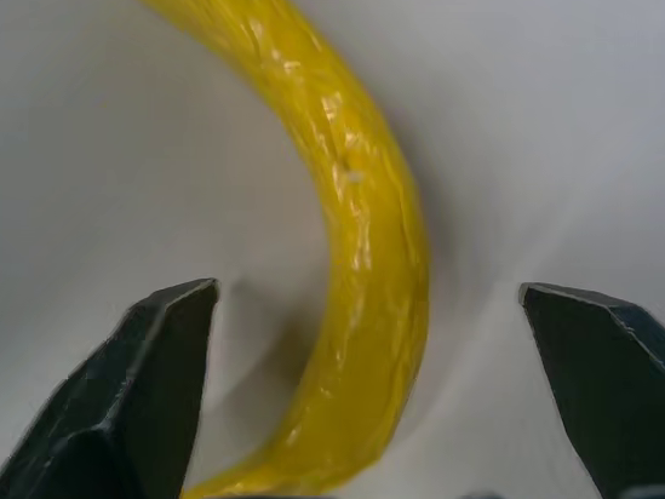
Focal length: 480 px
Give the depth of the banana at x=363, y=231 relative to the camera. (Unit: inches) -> 3.8 in
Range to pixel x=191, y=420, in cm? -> 8.2 cm
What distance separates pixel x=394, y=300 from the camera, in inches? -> 3.8 in
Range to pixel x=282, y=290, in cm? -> 11.7 cm
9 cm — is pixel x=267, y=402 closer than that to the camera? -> No
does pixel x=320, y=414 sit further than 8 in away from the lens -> No
